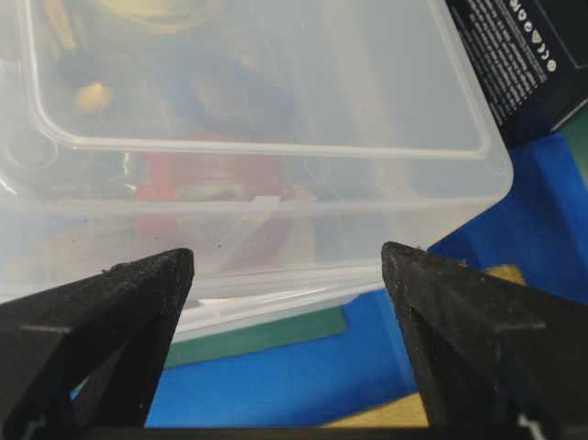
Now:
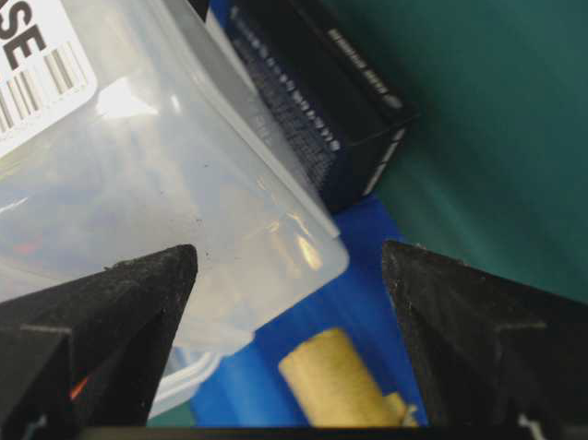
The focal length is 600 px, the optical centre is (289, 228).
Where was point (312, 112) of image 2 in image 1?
[529, 24]
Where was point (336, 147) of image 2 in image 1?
[551, 67]
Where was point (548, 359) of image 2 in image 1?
on the gripper
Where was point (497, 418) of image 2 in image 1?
on the gripper
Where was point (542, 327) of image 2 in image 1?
on the gripper
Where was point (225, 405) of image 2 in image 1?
[373, 320]
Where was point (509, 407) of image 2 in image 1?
on the gripper
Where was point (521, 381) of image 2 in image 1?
on the gripper
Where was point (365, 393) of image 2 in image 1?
hidden
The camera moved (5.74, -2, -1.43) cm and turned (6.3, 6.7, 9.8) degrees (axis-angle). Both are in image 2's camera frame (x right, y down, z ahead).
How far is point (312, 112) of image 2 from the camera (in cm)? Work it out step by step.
Same point in image 1: (529, 24)
Lens distortion: small
Corrected for the turn = (529, 24) rotated by (-6.3, -6.7, -9.8) degrees = (415, 72)
Disparity in x = 415 − 312 = 103 px
Pixels from centre = 415 − 289 = 126 px
Depth = (focal length × move right − pixels from centre × move ahead) ÷ disparity = (600 × 5.74 − 126 × (-1.43)) ÷ 103 = (3444 − (-180.18)) ÷ 103 = 3624.18 ÷ 103 = 35.2 cm
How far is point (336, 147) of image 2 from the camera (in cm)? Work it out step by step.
Same point in image 1: (551, 67)
Lens distortion: small
Corrected for the turn = (551, 67) rotated by (-6.3, -6.7, -9.8) degrees = (443, 107)
Disparity in x = 443 − 336 = 107 px
Pixels from centre = 443 − 289 = 154 px
Depth = (focal length × move right − pixels from centre × move ahead) ÷ disparity = (600 × 5.74 − 154 × (-1.43)) ÷ 107 = (3444 − (-220.22)) ÷ 107 = 3664.22 ÷ 107 = 34.2 cm
